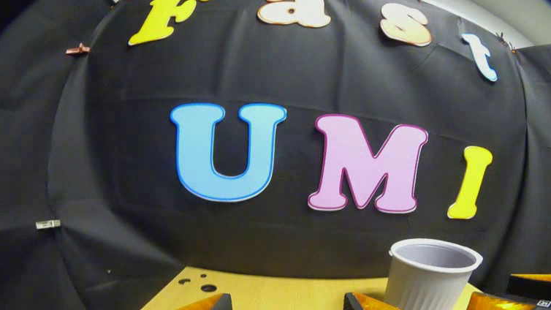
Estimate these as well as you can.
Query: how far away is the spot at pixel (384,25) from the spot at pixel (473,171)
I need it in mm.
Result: The distance is about 599 mm.
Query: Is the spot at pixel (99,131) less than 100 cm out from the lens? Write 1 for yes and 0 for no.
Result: 1
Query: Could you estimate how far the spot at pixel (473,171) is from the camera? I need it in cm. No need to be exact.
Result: That's 57 cm.
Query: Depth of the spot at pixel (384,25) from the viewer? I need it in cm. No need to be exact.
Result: Depth: 56 cm.
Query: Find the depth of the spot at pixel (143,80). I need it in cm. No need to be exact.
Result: 59 cm from the camera.
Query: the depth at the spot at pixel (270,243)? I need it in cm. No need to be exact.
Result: Around 61 cm.
